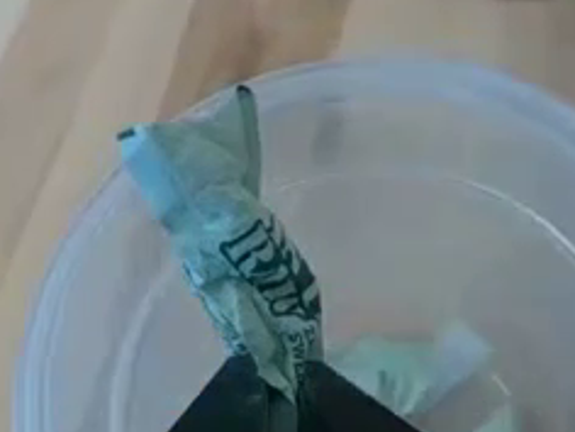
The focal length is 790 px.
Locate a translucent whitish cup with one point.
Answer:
[383,335]

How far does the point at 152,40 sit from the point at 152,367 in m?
0.164

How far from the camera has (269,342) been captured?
10.0 centimetres

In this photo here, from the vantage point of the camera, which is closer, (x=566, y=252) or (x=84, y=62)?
(x=566, y=252)

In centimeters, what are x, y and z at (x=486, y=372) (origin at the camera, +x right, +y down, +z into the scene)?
(4.5, 3.6, 18.3)

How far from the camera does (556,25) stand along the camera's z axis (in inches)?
9.71

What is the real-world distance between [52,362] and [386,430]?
0.069 m

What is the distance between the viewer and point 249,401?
0.089 m

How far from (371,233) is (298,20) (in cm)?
13.0

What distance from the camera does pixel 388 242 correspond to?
16.5 centimetres

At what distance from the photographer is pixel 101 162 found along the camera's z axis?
0.855 ft

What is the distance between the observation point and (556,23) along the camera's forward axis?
0.811 ft

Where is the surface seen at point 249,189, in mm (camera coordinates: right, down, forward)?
(-5, -3, 105)

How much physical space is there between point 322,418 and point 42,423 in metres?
0.058

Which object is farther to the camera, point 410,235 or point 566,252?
point 410,235

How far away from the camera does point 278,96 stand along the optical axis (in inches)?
5.80

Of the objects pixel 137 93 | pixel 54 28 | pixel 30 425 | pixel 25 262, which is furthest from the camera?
pixel 54 28

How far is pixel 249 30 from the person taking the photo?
27.5cm
